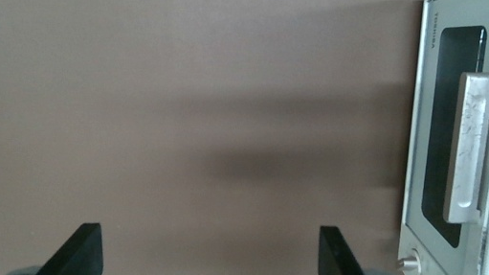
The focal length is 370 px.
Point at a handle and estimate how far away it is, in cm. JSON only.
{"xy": [477, 86], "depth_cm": 30.5}
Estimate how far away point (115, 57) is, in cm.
50.0
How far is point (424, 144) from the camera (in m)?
0.452
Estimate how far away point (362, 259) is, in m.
0.540
